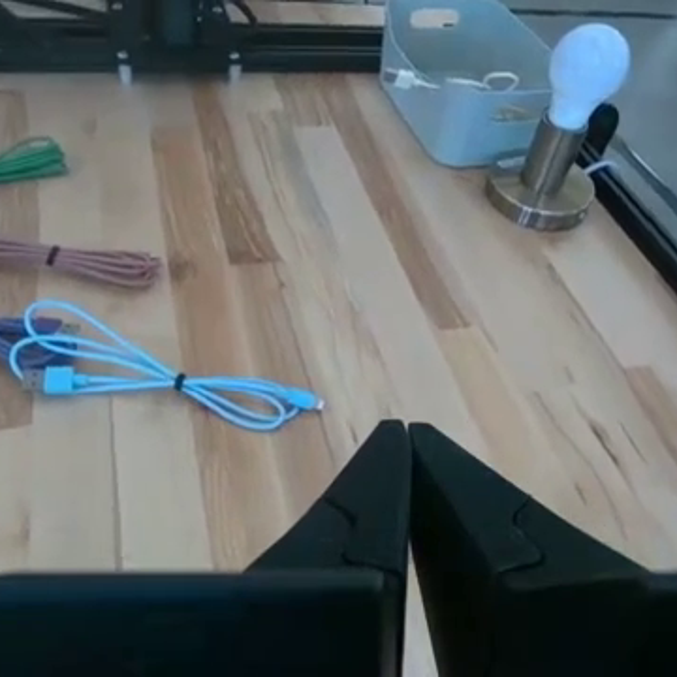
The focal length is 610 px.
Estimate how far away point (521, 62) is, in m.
0.627
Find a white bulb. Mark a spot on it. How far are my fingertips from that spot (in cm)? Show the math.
Where the fingertips would meet: at (409, 446), depth ≈ 10.9 cm
White bulb: at (593, 57), depth ≈ 45.9 cm
Forward = object depth − fingertip depth = 45.9 − 10.9 = 35.0 cm
Right of the fingertips ≈ 17.3 cm
Down from the fingertips ≈ -23.3 cm
Total distance = √(forward² + right² + down²) = √(35.0² + 17.3² + (-23.3)²) = 45.5 cm
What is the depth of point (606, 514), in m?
0.366
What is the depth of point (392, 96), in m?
0.630
